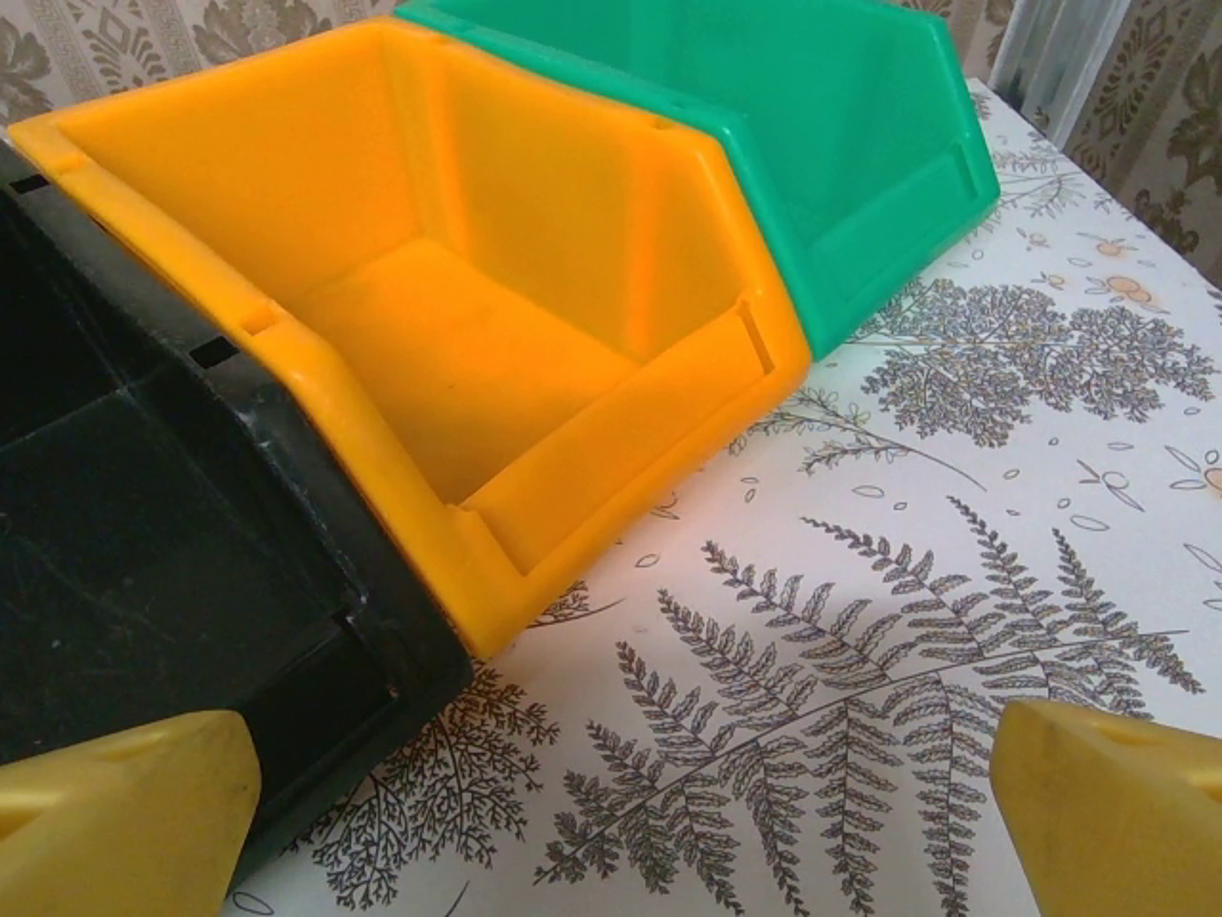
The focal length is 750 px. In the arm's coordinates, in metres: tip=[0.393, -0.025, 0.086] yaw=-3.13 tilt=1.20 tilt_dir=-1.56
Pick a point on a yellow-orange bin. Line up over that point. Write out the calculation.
Yellow-orange bin: pixel (499, 272)
Where the gripper would land: (627, 892)
Offset right in the picture ≈ -0.041 m
Offset up in the picture ≈ 0.198 m
Picture right, in the arm's axes = (cos(yaw), sin(yaw)) = (cos(-3.13), sin(-3.13)) = (-1.000, -0.012)
Picture up, in the arm's axes = (-sin(yaw), cos(yaw)) = (0.012, -1.000)
Move = offset right × picture right + offset up × picture up = -0.041 × (-1.000, -0.012) + 0.198 × (0.012, -1.000) = (0.043, -0.198) m
New position = tip + move = (0.393, -0.025) + (0.043, -0.198) = (0.436, -0.223) m
Length of the move = √(0.043² + (-0.198)²) = 0.203 m
Lined up to begin with (within 0.02 m)? 0.203 ≥ 0.02, so no
